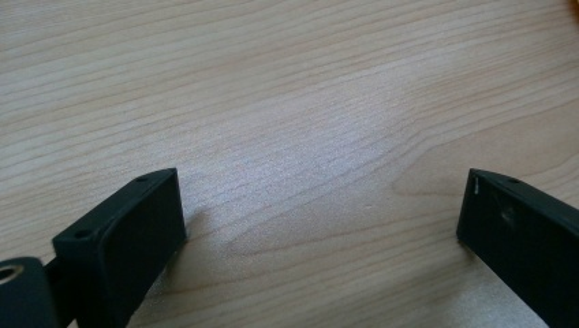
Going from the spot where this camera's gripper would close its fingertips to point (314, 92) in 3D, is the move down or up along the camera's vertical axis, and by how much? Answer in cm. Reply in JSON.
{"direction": "up", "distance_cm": 3.8}

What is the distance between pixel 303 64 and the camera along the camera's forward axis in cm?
13.2

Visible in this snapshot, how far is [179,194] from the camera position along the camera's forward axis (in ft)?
0.282

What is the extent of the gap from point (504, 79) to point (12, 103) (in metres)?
0.211

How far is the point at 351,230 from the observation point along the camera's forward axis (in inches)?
3.97

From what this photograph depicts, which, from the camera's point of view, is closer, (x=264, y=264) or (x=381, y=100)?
(x=264, y=264)

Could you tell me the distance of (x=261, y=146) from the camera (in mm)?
114

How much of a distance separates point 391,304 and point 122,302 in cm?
7.4

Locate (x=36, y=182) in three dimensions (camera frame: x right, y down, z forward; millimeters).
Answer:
(-93, 7, 108)

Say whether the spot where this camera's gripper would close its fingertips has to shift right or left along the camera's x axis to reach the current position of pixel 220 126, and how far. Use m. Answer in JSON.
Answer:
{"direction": "left", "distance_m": 0.037}

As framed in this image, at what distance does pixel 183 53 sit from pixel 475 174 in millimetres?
125

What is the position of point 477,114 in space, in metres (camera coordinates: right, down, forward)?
(0.077, -0.021, 0.121)

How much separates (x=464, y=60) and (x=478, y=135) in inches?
1.58

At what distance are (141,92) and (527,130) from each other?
0.160 metres

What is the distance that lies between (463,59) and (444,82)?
0.71 inches

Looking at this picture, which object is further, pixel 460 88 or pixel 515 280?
pixel 460 88

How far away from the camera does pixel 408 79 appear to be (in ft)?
0.423

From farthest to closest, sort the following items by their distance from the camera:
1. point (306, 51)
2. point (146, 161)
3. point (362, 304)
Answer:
1. point (306, 51)
2. point (146, 161)
3. point (362, 304)

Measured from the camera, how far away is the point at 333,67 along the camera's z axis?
132 mm

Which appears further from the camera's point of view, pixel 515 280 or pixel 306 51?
pixel 306 51

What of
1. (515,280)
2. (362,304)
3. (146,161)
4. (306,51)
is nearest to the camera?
(515,280)

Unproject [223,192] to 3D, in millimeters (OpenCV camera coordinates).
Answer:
(-24, 10, 107)

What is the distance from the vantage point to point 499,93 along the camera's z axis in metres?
0.126

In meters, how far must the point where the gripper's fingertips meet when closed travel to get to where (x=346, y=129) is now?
0.025

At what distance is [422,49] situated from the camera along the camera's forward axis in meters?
0.137

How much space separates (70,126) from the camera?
4.66 inches

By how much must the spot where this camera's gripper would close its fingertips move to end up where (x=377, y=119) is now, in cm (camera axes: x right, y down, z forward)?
(2.6, -2.6, 0.7)
